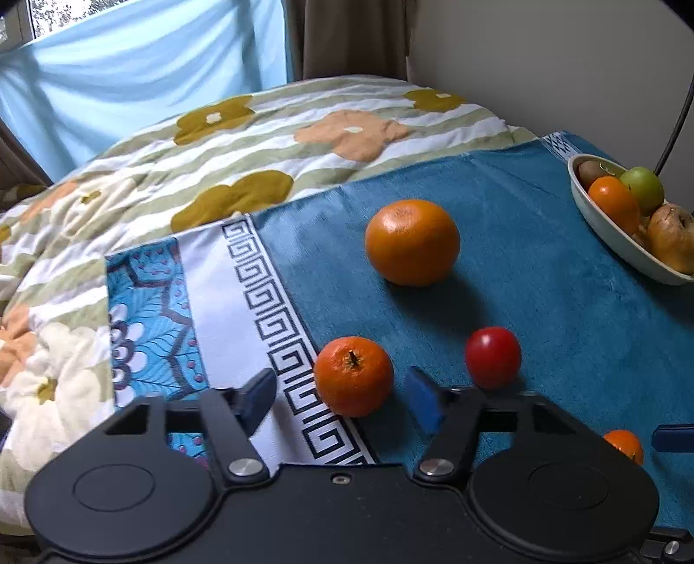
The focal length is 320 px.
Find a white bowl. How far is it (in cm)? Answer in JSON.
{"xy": [603, 226], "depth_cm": 21.0}
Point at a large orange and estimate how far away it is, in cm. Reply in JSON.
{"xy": [413, 239], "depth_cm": 17.7}
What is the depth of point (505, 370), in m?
0.15
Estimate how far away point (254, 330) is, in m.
0.19
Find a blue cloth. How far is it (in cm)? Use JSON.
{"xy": [141, 63], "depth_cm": 84.1}
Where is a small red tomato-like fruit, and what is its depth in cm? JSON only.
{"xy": [492, 349], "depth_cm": 14.9}
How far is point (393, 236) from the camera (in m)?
0.18
